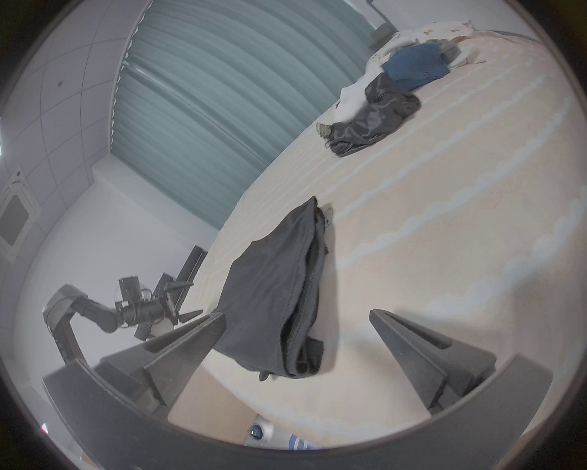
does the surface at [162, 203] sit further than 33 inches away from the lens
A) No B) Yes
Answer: B
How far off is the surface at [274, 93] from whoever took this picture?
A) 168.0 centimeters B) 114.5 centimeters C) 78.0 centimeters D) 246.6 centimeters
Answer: B
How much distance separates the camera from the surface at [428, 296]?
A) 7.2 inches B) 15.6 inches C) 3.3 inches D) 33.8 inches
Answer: C
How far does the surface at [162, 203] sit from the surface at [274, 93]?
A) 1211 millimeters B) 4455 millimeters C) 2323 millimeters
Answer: C
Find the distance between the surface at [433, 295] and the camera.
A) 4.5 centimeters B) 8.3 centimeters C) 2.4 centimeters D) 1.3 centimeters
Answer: B
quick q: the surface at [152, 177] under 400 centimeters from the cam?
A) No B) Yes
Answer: B
